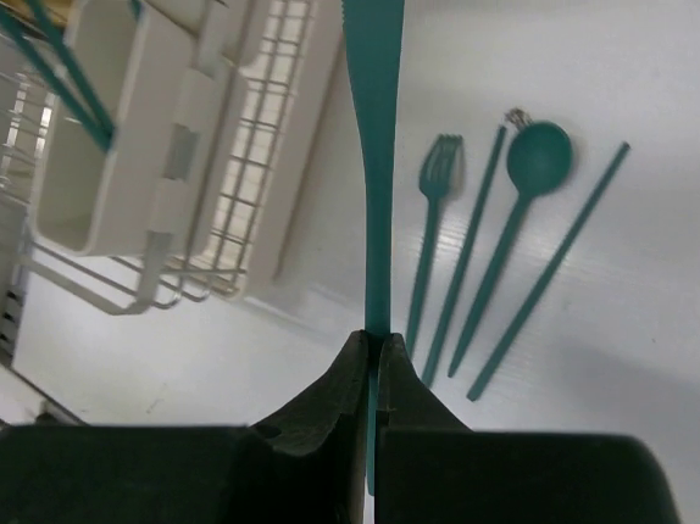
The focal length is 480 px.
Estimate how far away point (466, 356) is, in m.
0.329
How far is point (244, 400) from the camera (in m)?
0.419
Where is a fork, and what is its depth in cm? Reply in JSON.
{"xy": [438, 168], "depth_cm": 33.4}
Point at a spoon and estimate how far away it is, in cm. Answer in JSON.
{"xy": [540, 150], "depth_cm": 29.7}
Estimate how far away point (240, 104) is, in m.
0.305
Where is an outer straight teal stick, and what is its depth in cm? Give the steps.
Location: (549, 272)
Edges: (470, 400), (627, 144)
Size in pixels = sqrt((627 - 470)^2 + (400 - 144)^2) = 300 px
Real size ≈ 18.9 cm
Depth = focal length * real size / size in pixels = 480 * 18.9 / 300 = 30.2 cm
